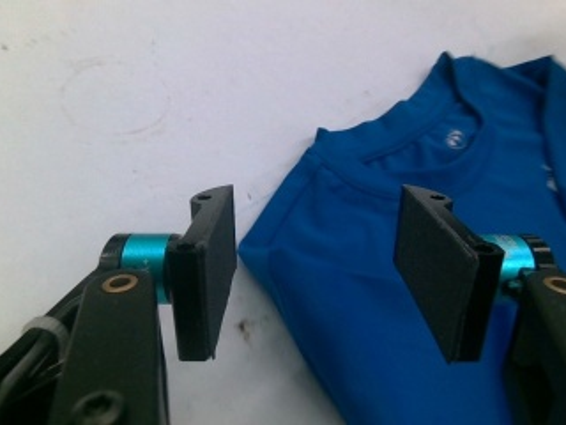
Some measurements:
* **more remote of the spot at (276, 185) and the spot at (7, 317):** the spot at (276, 185)
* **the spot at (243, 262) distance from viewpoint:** 0.155 m
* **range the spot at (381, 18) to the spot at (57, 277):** 0.269 m
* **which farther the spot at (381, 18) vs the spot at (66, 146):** the spot at (381, 18)
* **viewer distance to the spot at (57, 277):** 0.138 m
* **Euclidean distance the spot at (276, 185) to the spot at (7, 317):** 0.115 m
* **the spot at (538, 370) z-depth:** 0.069 m
